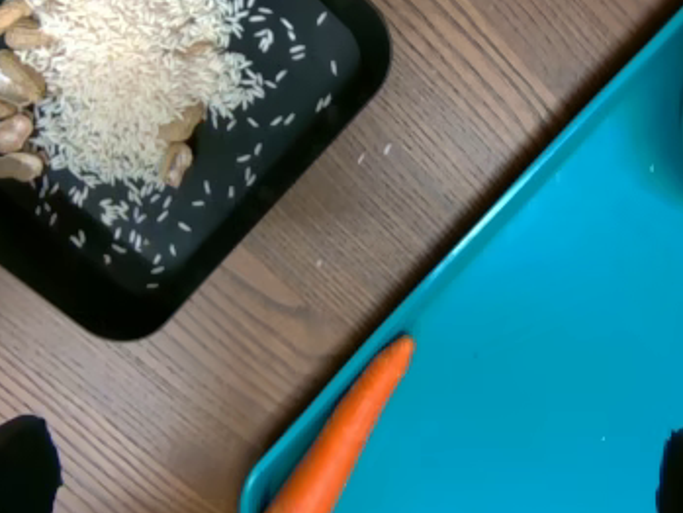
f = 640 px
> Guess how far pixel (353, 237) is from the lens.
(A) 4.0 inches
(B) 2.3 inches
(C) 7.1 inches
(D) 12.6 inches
(D) 12.6 inches
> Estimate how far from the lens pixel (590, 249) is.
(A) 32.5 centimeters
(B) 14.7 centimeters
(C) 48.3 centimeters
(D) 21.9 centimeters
(A) 32.5 centimeters
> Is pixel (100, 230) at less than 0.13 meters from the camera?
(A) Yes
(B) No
(B) No
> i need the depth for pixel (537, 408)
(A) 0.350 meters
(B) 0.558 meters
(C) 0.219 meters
(A) 0.350 meters
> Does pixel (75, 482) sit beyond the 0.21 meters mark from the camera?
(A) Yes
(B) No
(A) Yes
